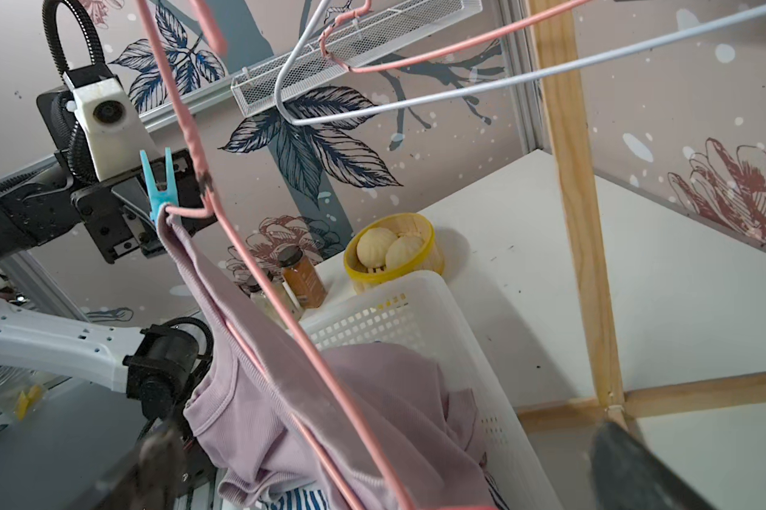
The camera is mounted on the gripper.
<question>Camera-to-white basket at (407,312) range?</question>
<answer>52.9 cm.</answer>
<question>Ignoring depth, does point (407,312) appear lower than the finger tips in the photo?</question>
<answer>No.</answer>
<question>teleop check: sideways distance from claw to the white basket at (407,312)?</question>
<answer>Right: 2.9 cm.</answer>
